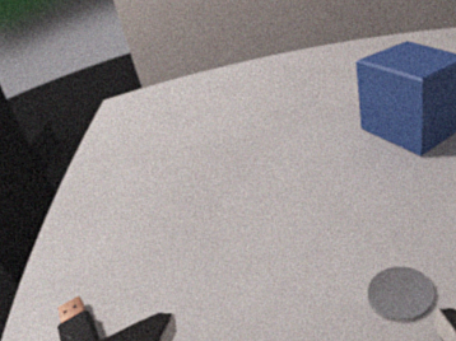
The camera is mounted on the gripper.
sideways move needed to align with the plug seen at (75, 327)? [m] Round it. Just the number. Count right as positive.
-0.09
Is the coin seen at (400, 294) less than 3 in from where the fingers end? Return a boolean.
True
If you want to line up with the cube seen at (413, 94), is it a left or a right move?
right
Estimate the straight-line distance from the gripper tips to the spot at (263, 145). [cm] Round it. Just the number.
14
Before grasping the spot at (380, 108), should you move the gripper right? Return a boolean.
True
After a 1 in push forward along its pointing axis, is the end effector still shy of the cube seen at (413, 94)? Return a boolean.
True
